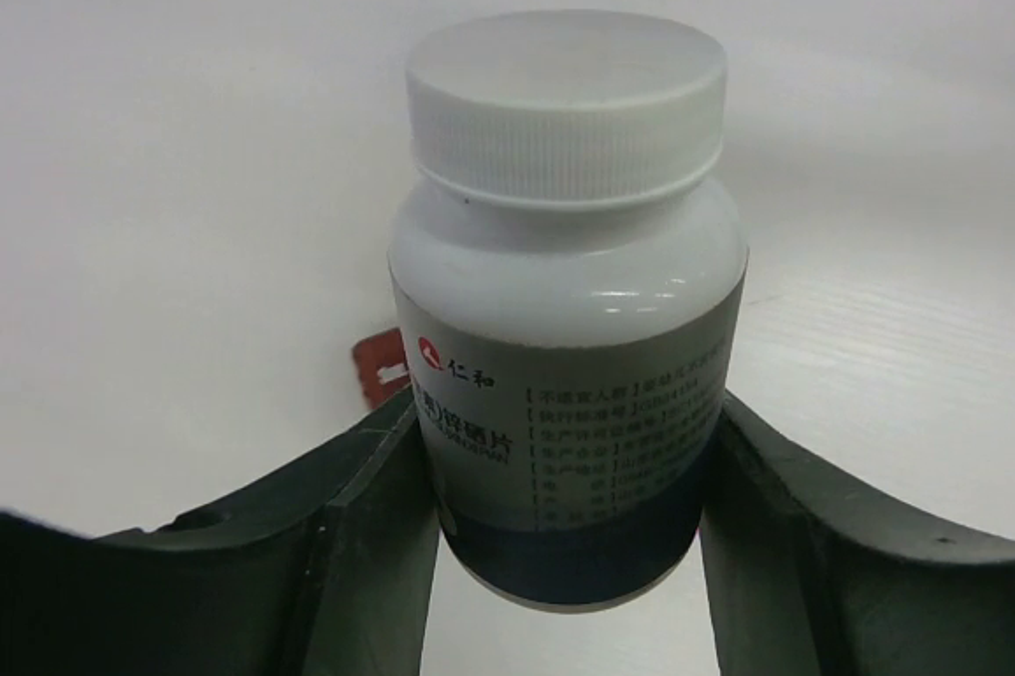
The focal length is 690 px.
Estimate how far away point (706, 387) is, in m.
0.095
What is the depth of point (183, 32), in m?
0.388
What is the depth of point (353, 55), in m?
0.378
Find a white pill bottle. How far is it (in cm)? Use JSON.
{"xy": [564, 325], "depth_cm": 7.7}
